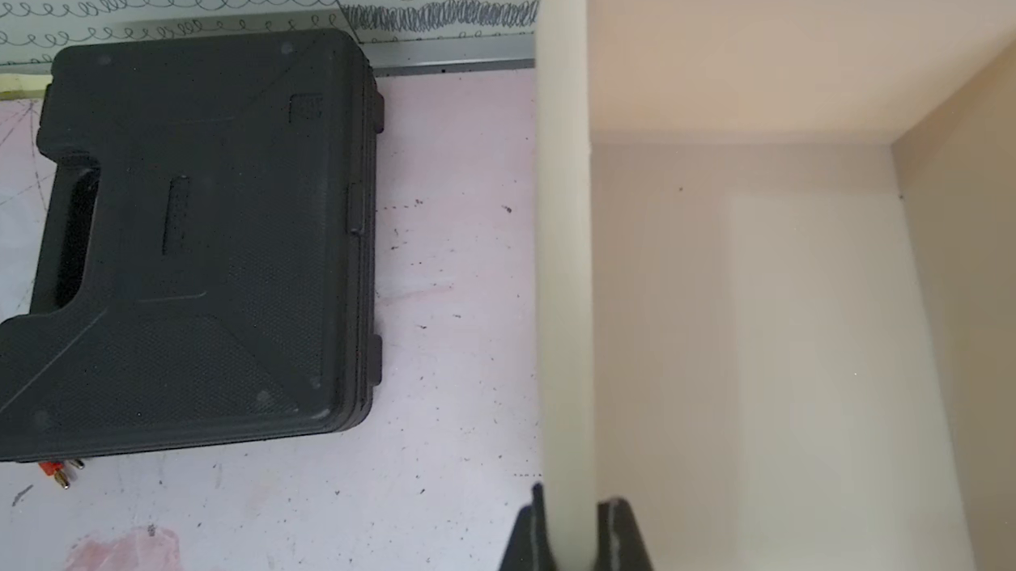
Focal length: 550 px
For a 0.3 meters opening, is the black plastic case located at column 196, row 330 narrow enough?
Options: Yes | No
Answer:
Yes
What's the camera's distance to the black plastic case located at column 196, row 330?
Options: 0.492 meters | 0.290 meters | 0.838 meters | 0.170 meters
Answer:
0.290 meters
